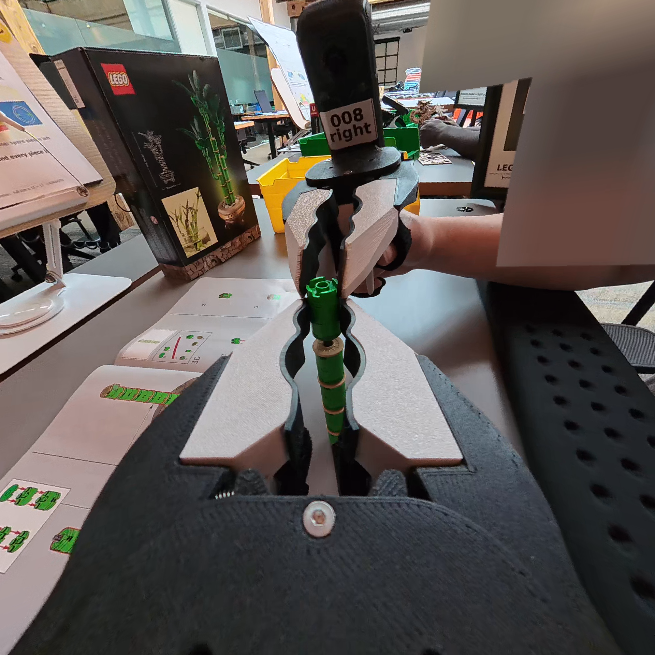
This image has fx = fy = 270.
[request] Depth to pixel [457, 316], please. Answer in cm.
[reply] Around 32.6cm.
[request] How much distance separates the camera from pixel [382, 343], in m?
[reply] 0.101m or so.
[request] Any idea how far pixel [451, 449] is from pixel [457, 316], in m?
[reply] Roughly 0.292m in a straight line.
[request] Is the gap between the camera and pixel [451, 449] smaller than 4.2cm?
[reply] No
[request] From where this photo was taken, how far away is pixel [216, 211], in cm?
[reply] Estimated at 44.6cm.
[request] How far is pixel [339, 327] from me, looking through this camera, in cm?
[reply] Close to 14.2cm.
